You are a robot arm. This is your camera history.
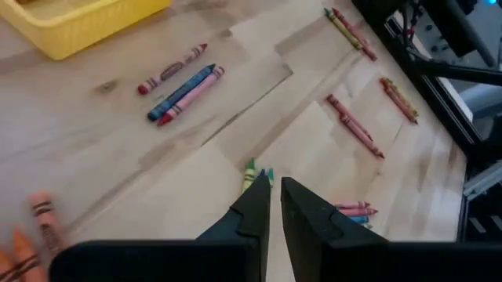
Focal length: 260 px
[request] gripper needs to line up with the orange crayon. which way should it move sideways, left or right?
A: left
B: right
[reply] A
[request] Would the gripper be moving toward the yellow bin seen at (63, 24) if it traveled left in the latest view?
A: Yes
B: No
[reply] A
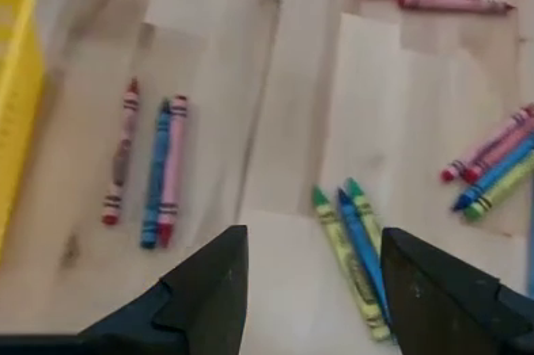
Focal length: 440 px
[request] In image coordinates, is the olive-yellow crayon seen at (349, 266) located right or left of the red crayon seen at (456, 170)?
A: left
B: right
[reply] A
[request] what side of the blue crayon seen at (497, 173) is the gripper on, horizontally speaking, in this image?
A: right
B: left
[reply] B
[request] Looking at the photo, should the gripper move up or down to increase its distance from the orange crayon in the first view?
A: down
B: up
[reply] B
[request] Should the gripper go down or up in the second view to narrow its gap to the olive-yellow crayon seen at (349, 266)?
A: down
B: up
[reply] A
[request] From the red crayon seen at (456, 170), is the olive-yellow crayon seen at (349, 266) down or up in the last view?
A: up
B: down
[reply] B
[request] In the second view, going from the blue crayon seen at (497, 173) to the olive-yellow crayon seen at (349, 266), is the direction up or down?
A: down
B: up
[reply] A
